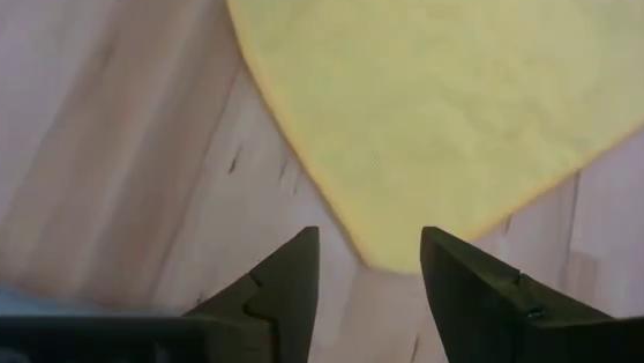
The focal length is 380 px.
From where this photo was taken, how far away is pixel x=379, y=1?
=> approximately 239 millimetres
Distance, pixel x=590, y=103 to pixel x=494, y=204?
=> approximately 108 millimetres
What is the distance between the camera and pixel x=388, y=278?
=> approximately 211 millimetres
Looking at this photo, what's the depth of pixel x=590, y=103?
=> approximately 251 millimetres
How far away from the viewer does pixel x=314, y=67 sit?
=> approximately 225 millimetres
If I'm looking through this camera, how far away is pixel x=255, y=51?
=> approximately 220 millimetres
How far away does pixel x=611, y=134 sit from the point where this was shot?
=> approximately 250 millimetres
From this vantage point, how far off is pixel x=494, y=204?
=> approximately 228 millimetres
